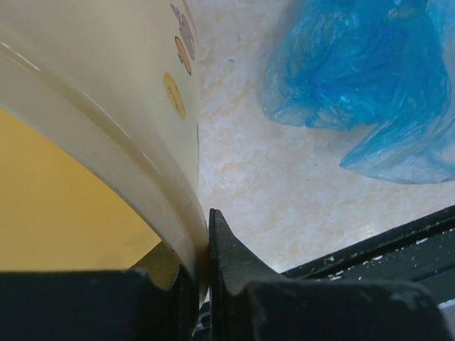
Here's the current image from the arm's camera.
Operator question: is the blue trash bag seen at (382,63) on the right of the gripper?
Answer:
Yes
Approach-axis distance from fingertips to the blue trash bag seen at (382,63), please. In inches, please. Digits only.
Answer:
7.6
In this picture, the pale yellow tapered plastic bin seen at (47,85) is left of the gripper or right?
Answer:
left
